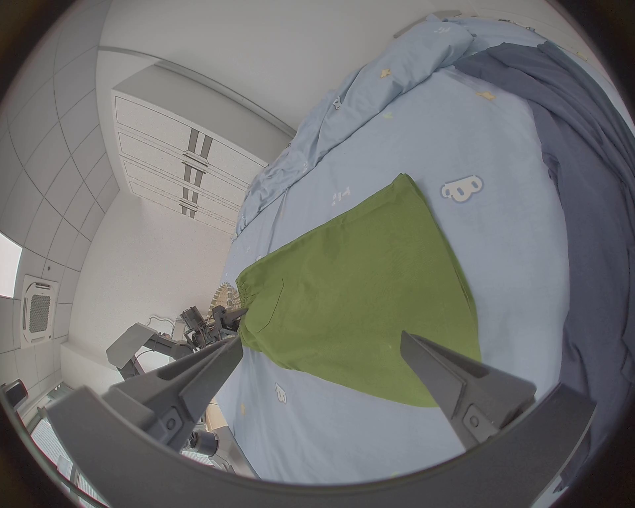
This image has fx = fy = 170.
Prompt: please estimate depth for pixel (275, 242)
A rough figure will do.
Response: Somewhere near 54 cm.

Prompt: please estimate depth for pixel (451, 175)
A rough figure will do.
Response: Somewhere near 17 cm.

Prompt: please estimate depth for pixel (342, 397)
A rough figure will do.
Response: Somewhere near 18 cm.

